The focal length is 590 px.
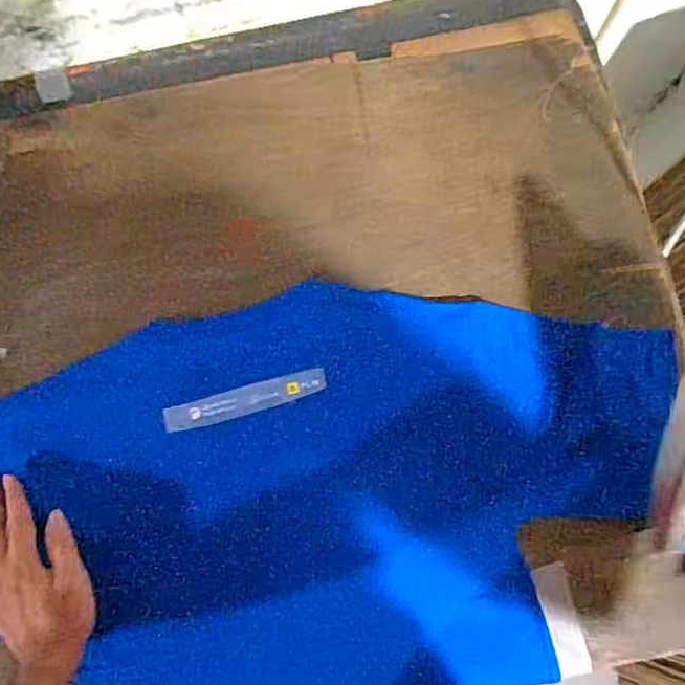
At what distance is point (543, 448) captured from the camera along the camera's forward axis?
52.9 centimetres

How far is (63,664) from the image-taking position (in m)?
0.418

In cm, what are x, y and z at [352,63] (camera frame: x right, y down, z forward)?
(0.8, -26.6, 61.9)

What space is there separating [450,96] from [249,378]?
13.32 inches

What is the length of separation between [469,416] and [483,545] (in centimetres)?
11.8

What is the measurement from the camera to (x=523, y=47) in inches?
24.75

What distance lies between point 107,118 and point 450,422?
1.480 feet

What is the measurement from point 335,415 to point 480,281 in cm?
18.2

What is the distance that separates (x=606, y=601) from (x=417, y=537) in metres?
0.171

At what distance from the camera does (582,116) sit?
1.993 ft

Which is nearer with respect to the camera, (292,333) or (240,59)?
(292,333)

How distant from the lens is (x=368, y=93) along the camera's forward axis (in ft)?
2.012

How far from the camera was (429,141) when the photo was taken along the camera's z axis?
604 mm

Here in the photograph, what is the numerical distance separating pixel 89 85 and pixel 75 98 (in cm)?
2.0

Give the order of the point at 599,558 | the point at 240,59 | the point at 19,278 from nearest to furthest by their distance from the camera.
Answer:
the point at 599,558 < the point at 19,278 < the point at 240,59

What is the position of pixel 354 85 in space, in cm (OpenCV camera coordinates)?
(1.0, -24.3, 61.4)

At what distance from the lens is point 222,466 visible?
0.555 meters

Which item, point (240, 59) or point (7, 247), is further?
point (240, 59)

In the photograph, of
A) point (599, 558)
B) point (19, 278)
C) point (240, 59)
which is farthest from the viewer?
point (240, 59)

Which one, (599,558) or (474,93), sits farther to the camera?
(474,93)

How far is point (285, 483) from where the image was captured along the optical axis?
1.835 feet

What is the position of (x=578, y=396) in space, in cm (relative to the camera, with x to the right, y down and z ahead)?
(20.8, 5.0, 53.1)

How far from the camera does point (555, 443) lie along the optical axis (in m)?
0.529
